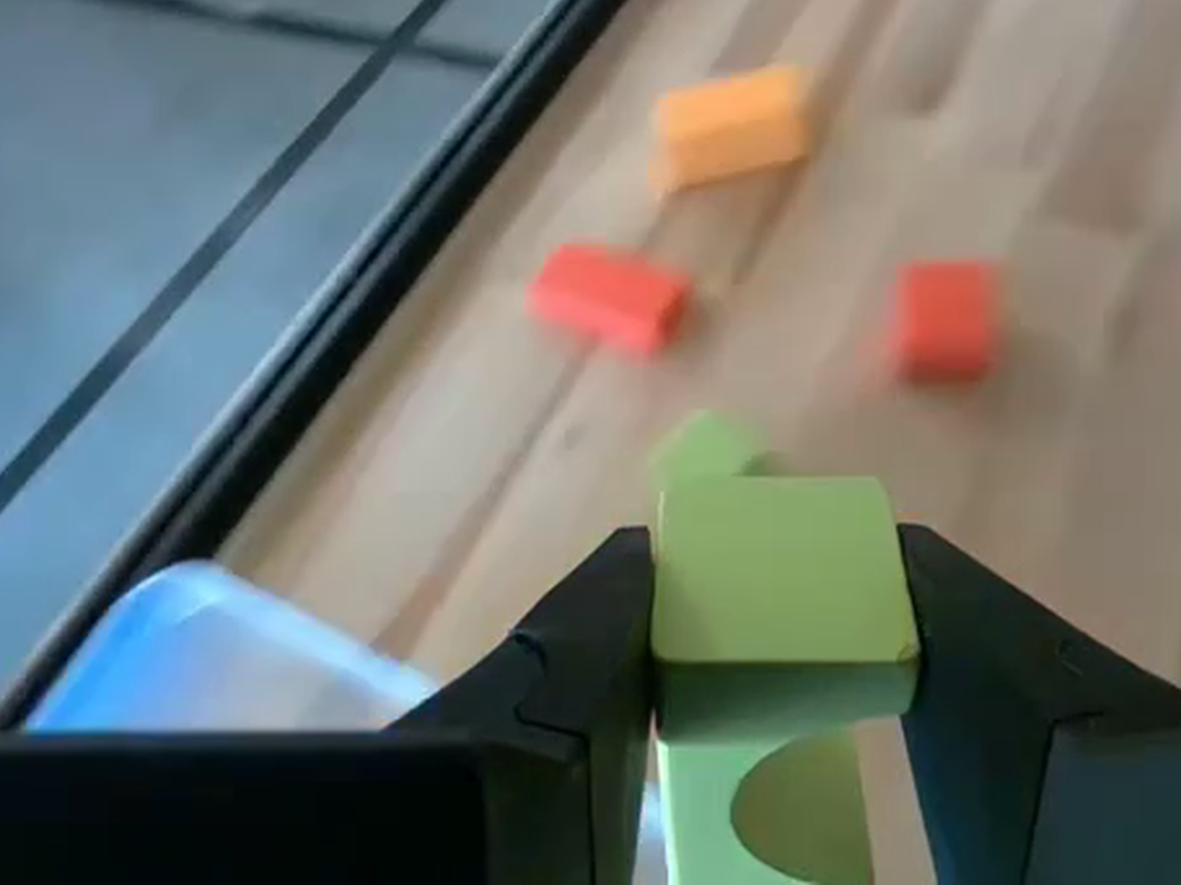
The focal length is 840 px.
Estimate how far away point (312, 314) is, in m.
0.352
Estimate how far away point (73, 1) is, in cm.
241.0
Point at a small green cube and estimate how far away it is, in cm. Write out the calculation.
Location: (708, 448)
Opposite edges: (654, 454), (754, 437)
Size in the image = √((754 − 654)² + (454 − 437)²) = 101 px
Real size ≈ 3.3 cm
Depth = focal length × real size / size in the image = 840 × 3.3 / 101 = 27.4 cm
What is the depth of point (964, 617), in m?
0.080
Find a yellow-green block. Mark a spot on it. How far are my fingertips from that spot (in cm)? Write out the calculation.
Where the fingertips would meet: pixel (772, 573), depth ≈ 11.0 cm
Yellow-green block: pixel (783, 640), depth ≈ 8.8 cm
Forward = object depth − fingertip depth = 8.8 − 11.0 = -2.2 cm
Right of the fingertips ≈ -0.1 cm
Down from the fingertips ≈ 0.3 cm
Straight-line distance = √(forward² + right² + down²) = √((-2.2)² + (-0.1)² + 0.3²) = 2.2 cm
